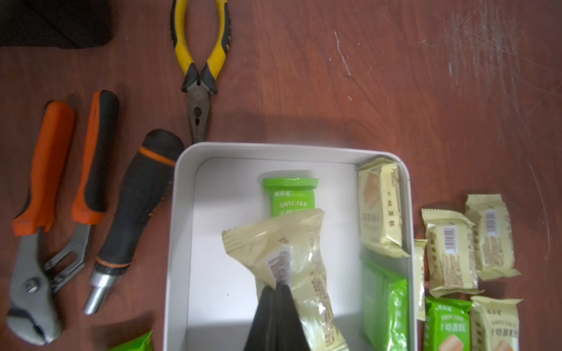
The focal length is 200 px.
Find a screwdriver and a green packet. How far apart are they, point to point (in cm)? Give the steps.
Screwdriver: pixel (147, 180), depth ≈ 16.1 cm
Green packet: pixel (291, 192), depth ≈ 18.8 cm
Gap in the image plane ≈ 12.1 cm
Depth gap = 18.8 - 16.1 = 2.7 cm
Straight-line distance = √(gap in the image plane² + depth gap²) = √(12.1² + 2.7²) = 12.4 cm
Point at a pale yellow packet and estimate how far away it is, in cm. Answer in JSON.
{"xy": [486, 208], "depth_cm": 22.2}
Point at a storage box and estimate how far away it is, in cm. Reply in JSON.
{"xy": [221, 199], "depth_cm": 19.7}
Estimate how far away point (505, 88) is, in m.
0.257
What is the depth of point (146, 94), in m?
0.198
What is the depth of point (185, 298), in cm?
17.7
